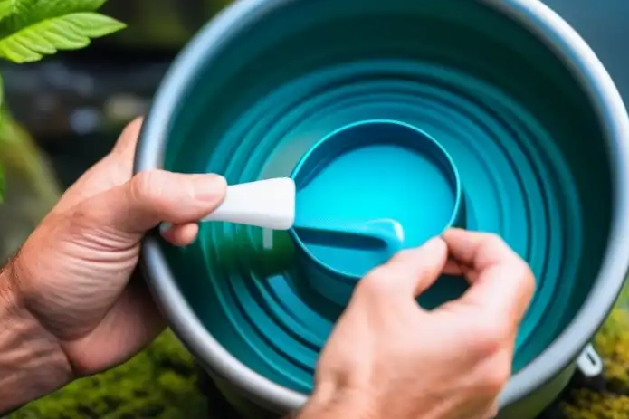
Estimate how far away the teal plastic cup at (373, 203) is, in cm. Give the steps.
Endpoints: (297, 244), (440, 167)
Actual span ≈ 8.9 cm
Span in the image = sqrt((440 - 297)^2 + (244 - 167)^2) = 162 px
Focal length ≈ 1510 px
Depth = focal length * actual span / span in the image = 1510 * 8.9 / 162 = 83.0 cm
